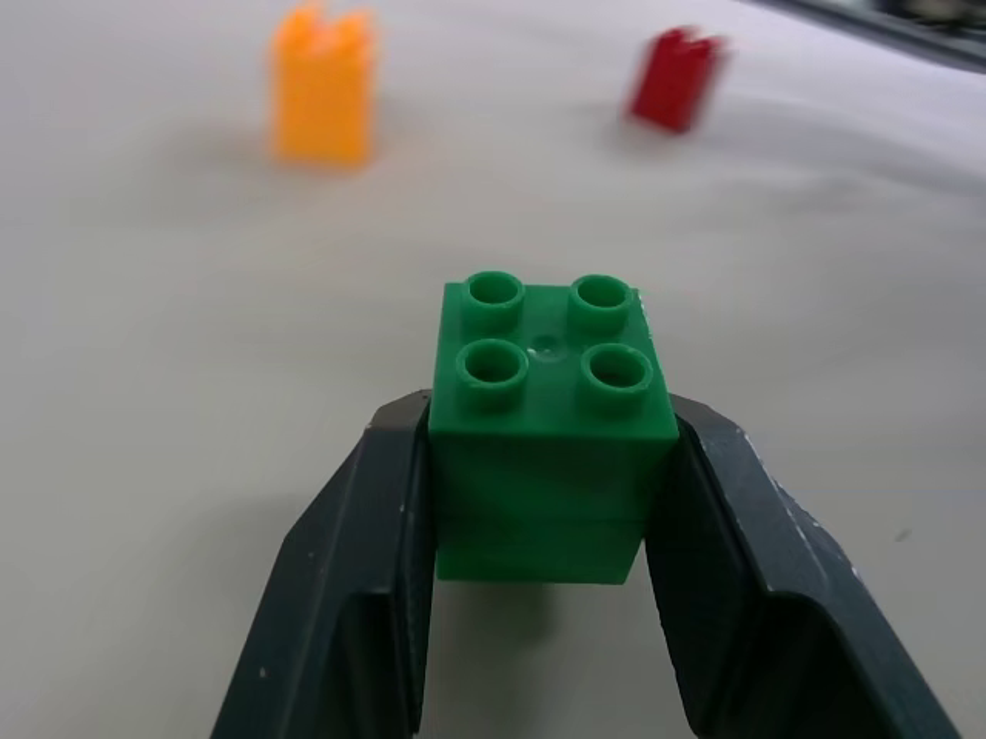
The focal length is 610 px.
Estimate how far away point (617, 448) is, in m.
0.076
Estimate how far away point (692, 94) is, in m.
0.275
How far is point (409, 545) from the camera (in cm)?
6.4
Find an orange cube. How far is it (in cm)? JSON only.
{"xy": [324, 60], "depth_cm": 19.2}
